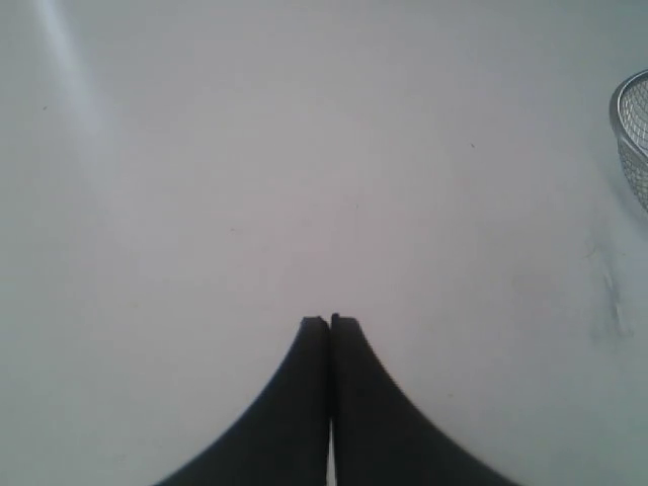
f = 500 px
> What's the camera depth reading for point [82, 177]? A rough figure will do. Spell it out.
Thirty-six centimetres.
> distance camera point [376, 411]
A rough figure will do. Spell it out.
Eight centimetres.
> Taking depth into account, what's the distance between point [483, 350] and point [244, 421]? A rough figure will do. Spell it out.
Twenty-one centimetres.
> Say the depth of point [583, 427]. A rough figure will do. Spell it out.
Twenty-four centimetres.
